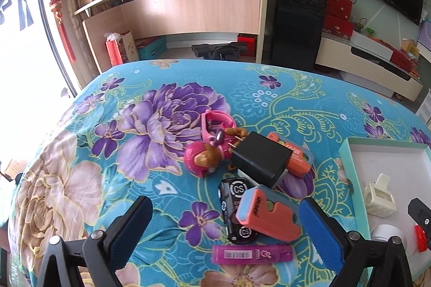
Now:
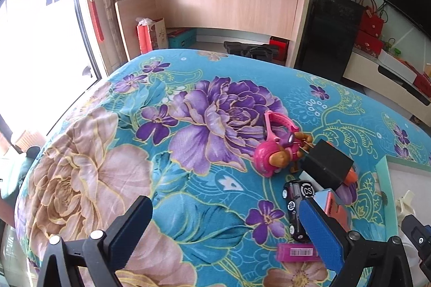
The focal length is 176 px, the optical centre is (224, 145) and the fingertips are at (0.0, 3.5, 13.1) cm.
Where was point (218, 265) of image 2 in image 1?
[155, 266]
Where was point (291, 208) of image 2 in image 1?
[223, 208]
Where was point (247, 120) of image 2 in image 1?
[187, 122]
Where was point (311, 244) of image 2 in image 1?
[256, 246]
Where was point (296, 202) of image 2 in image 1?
[227, 201]
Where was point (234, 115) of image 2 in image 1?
[175, 120]
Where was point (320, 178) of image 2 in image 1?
[253, 174]
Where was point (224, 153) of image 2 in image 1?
[162, 158]
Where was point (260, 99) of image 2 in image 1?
[203, 99]
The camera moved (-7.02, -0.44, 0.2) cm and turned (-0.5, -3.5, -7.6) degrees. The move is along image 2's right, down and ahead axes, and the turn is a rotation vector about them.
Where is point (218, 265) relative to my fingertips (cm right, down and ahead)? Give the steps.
In image 1: (155, 266)
Lens distortion: too large to triangulate
Estimated depth ≈ 14.2 cm
Right of the camera ≈ -0.6 cm
Down from the camera ≈ 11.6 cm
Offset = (right, down, depth) − fingertips = (-0.6, 11.6, 14.2) − (0.0, 3.5, 13.1) = (-0.6, 8.1, 1.1) cm
Would the fingertips close on that exact spot? no
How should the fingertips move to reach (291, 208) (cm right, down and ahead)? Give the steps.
In image 1: (223, 208)
Lens distortion: too large to triangulate
Estimated depth ≈ 17.2 cm
Right of the camera ≈ 7.2 cm
Down from the camera ≈ 6.7 cm
Offset = (right, down, depth) − fingertips = (7.2, 6.7, 17.2) − (0.0, 3.5, 13.1) = (7.2, 3.2, 4.1) cm
Would the fingertips close on that exact spot? no
